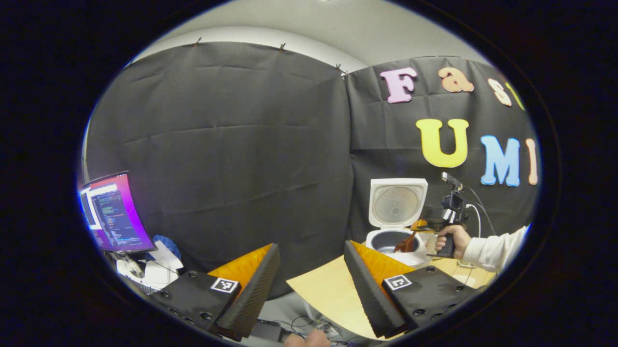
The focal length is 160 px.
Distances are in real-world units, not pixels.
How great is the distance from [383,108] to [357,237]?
119.6 centimetres

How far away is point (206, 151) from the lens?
60.4 cm

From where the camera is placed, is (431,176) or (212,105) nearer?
(212,105)

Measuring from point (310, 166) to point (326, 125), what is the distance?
0.361 meters

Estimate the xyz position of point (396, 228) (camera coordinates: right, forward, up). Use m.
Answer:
(0.407, 0.608, -0.284)

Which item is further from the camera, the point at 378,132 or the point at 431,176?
the point at 378,132

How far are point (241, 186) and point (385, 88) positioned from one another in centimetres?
126.2

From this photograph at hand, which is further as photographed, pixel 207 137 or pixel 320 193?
pixel 320 193

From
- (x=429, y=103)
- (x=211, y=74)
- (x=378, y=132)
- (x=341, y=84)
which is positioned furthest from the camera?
(x=341, y=84)

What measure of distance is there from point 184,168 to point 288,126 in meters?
0.633

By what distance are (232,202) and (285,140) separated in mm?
483

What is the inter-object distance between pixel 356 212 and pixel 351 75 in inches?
56.19

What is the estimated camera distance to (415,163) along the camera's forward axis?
2.664 ft

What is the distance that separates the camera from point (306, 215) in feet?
3.116

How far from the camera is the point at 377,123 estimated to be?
3.293ft

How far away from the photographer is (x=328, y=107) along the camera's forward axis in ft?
3.434

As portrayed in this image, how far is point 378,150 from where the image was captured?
1.012 m

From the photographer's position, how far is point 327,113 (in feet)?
3.412

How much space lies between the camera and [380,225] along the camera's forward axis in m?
0.636

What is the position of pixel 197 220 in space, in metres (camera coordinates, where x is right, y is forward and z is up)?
(-0.546, 0.575, -0.247)

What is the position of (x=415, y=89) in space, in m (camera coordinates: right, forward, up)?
(0.743, 0.723, 0.682)

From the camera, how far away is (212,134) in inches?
24.23

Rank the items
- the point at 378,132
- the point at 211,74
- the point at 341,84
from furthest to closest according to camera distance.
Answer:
the point at 341,84, the point at 378,132, the point at 211,74
